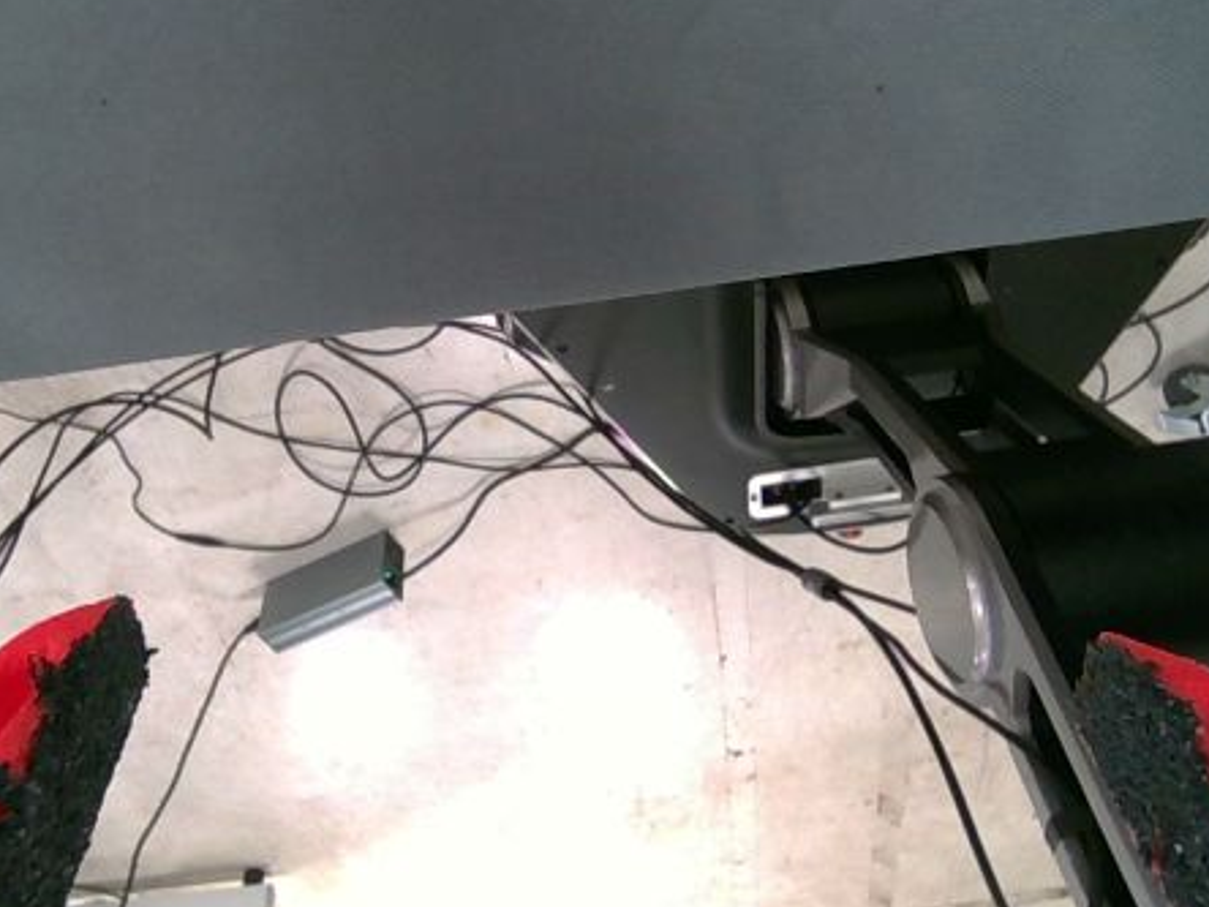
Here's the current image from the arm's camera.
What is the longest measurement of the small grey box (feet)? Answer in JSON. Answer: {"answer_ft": 0.7}
